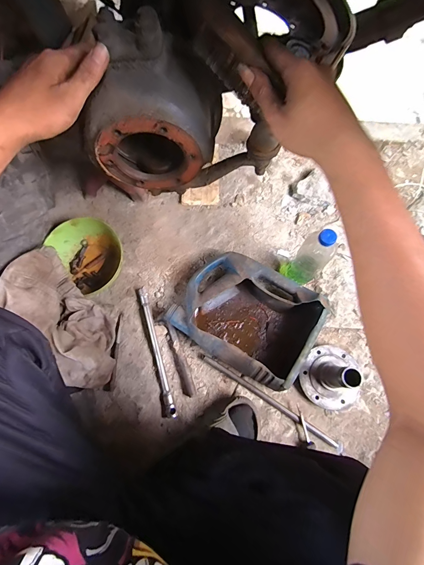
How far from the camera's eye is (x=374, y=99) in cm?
89.7

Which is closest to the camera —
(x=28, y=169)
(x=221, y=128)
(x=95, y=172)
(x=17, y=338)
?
(x=17, y=338)

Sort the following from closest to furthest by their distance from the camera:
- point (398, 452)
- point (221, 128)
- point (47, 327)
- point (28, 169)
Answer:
point (398, 452), point (47, 327), point (28, 169), point (221, 128)

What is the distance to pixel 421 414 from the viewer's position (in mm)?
217

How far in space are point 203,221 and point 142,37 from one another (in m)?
0.499

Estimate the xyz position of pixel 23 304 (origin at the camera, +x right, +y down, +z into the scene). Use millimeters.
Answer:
(-364, 43, 573)

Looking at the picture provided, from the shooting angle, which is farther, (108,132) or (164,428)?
(164,428)

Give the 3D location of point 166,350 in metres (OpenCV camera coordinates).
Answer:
(-0.110, 0.164, 0.710)

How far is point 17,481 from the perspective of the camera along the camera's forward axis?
12.32 inches

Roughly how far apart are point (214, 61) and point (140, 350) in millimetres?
583

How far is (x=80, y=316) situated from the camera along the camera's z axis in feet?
2.151

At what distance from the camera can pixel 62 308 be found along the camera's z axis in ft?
2.139

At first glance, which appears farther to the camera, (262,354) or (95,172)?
(95,172)

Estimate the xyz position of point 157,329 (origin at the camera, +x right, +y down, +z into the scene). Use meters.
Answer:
(-0.133, 0.115, 0.726)

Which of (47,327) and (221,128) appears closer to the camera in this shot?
(47,327)

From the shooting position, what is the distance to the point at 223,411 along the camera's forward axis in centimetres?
60.8

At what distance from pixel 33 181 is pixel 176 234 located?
0.350m

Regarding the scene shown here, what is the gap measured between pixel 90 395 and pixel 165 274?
0.330 meters

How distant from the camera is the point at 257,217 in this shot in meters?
0.815

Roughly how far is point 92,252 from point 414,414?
742mm

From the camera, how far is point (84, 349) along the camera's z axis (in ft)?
1.951

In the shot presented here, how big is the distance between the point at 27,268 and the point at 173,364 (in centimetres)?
37.5

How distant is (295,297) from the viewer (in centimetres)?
69.4
